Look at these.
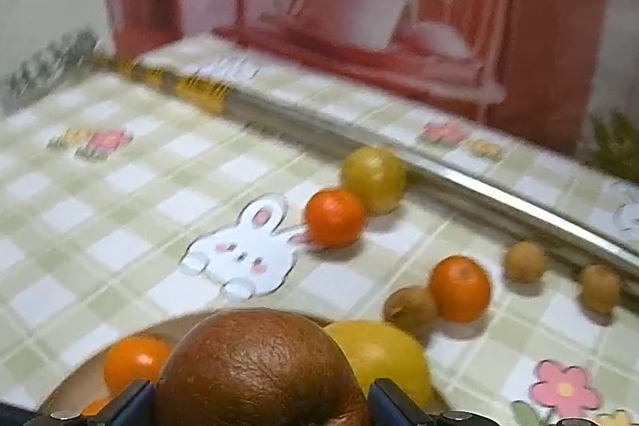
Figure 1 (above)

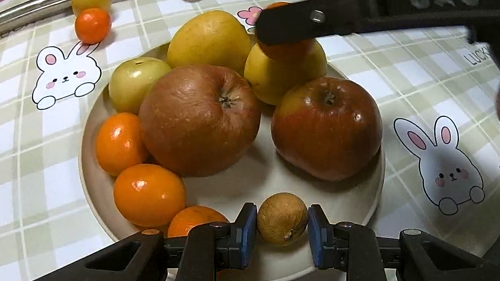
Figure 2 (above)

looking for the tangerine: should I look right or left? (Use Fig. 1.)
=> right
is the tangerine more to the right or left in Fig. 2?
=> left
